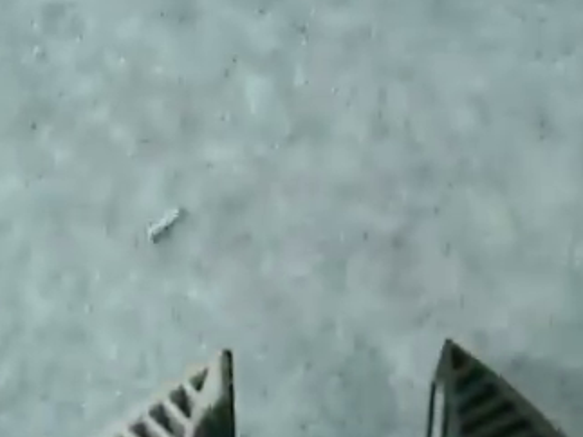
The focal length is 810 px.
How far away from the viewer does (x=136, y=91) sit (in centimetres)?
17.8

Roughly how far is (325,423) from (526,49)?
8.8 cm

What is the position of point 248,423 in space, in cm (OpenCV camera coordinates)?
(-0.8, 3.6, 14.0)

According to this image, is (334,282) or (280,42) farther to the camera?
(280,42)

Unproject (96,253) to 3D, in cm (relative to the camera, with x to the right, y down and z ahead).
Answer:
(-3.8, 0.7, 16.1)

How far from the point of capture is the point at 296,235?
15.7 cm

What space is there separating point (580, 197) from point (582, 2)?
4.7cm

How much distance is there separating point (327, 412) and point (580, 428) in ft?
0.140

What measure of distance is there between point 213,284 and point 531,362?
0.196ft

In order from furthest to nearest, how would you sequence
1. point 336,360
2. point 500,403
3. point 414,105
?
point 414,105 > point 336,360 > point 500,403

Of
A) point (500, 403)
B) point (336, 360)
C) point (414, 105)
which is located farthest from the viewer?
point (414, 105)

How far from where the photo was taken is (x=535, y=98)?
16.5 cm

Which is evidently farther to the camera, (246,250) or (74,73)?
(74,73)

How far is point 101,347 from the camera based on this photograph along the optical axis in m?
0.151

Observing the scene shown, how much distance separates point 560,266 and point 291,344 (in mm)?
51

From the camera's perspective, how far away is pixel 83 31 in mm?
188

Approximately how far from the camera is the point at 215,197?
163 mm

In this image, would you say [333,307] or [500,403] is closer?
[500,403]

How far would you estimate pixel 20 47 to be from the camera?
0.617ft

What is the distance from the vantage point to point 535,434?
102 millimetres

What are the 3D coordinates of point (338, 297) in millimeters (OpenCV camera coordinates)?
(9, 15, 150)

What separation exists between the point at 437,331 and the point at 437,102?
0.050 meters

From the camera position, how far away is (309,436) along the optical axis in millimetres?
138
